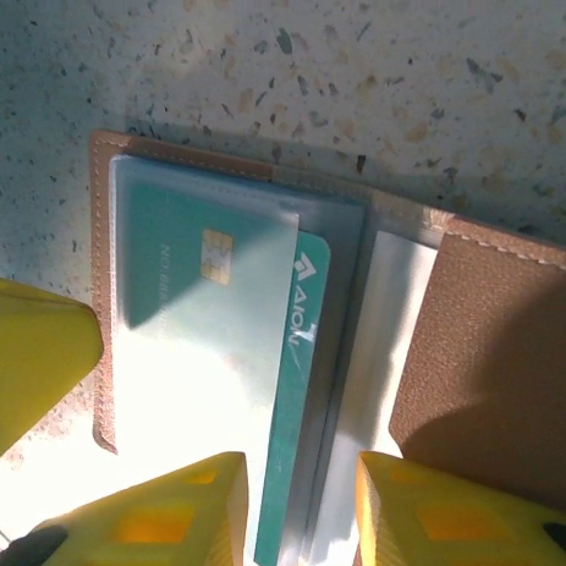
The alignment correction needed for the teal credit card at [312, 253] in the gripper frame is 0.1 in right and 1.6 in up.
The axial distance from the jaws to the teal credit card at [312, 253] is 0.6 in.
